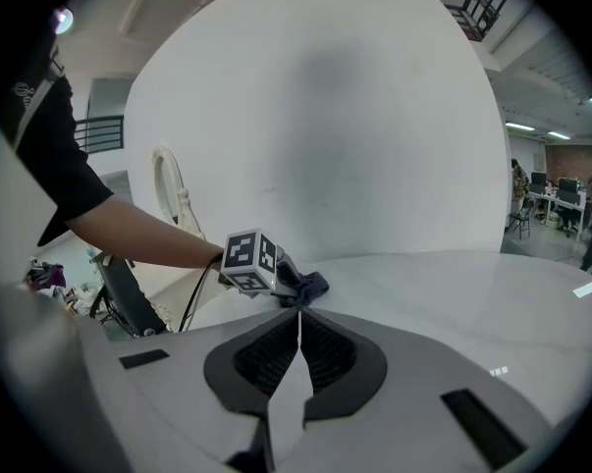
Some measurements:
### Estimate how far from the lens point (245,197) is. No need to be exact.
59 cm

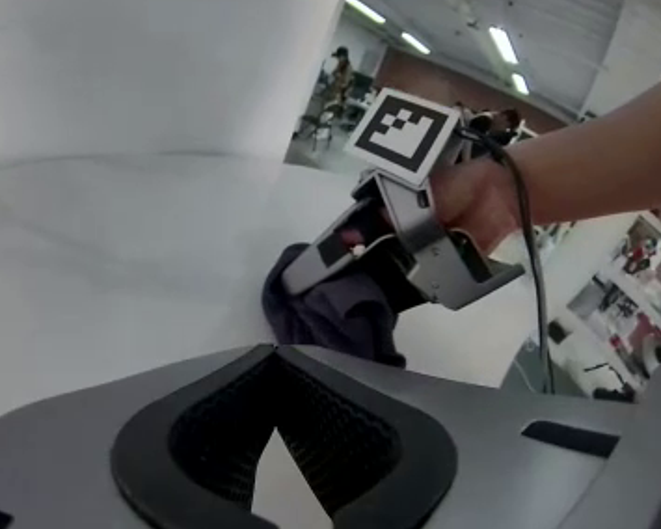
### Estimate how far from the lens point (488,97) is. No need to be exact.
434 cm

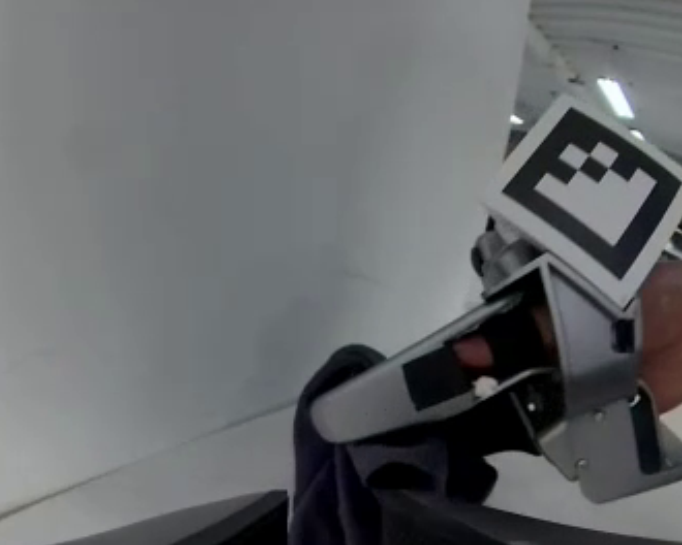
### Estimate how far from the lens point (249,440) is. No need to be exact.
19 cm

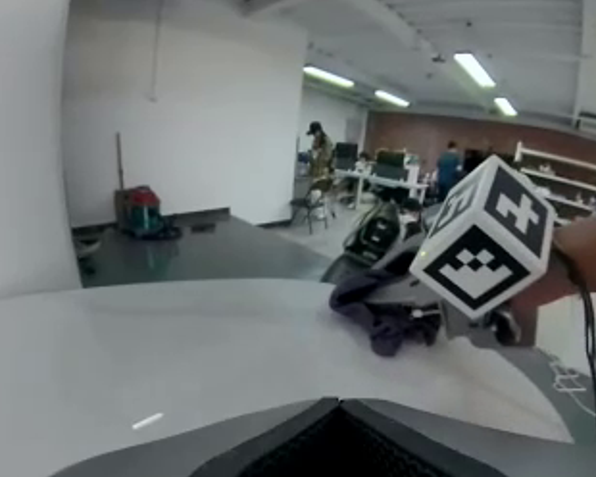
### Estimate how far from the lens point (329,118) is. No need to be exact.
465 cm

